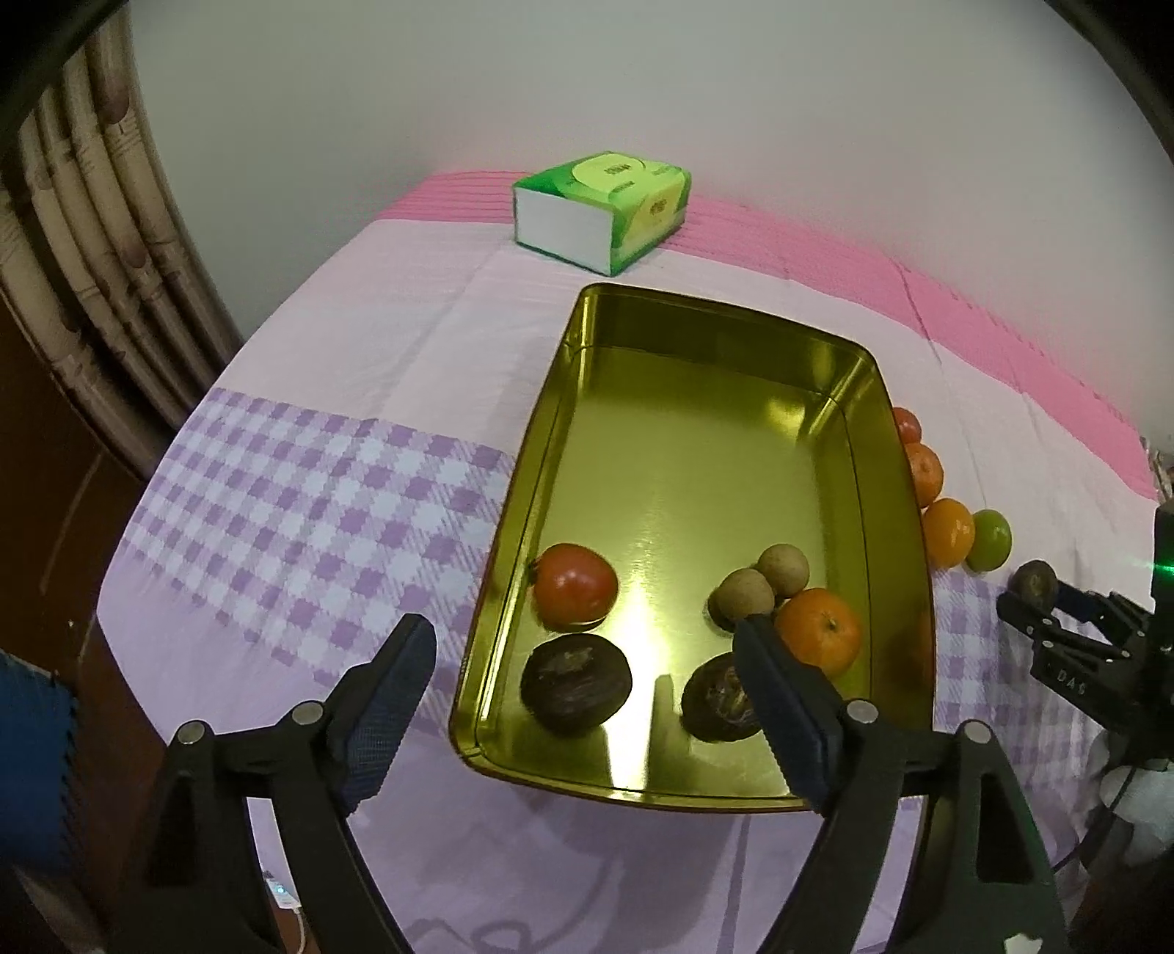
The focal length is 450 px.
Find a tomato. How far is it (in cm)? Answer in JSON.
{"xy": [577, 584], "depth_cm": 16.6}
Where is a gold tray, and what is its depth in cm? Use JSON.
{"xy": [695, 435], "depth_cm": 23.4}
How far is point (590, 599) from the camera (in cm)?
16.8
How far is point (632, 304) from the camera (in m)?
0.23
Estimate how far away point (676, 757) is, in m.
0.16
